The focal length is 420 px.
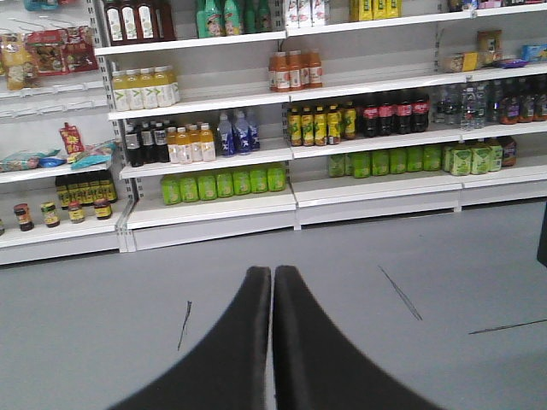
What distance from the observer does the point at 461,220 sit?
2223 millimetres

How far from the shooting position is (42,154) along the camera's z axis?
2.264 meters

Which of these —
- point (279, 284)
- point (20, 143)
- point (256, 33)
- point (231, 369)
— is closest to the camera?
point (231, 369)

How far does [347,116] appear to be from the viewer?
2.303 m

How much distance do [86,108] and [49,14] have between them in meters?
0.500

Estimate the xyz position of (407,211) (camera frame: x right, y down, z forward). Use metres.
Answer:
(0.746, 0.103, 2.322)

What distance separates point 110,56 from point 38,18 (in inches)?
15.29

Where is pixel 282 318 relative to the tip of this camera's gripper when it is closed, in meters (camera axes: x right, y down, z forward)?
(0.002, -0.003, -0.029)

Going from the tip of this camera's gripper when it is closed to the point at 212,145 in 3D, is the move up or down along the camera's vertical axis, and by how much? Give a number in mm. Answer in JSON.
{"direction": "up", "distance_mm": 271}

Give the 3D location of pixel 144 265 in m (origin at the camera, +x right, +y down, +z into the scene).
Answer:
(-0.621, 0.359, 2.093)

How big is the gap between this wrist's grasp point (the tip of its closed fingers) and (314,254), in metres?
1.949

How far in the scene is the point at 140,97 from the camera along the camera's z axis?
6.794 feet

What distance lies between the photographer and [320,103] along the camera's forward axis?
2.366 meters

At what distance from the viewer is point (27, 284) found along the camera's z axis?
2.018m

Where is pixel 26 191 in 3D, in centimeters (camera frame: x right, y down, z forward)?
(-140.3, -0.5, 245.2)

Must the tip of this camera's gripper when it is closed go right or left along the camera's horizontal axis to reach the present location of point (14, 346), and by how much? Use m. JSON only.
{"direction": "left", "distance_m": 0.963}

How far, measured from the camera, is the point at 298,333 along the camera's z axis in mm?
82

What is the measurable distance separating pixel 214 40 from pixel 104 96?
774 millimetres

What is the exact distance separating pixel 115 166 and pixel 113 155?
0.071m

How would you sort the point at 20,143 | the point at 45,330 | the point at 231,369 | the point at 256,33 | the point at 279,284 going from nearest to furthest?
the point at 231,369 → the point at 279,284 → the point at 45,330 → the point at 256,33 → the point at 20,143

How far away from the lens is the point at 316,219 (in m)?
2.288

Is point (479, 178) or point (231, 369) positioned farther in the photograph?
point (479, 178)

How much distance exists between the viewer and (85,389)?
1370 mm

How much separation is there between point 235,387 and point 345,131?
2337 millimetres

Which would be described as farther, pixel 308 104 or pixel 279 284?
pixel 308 104

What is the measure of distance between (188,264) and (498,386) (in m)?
1.359

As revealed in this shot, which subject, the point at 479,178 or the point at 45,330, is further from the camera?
the point at 479,178
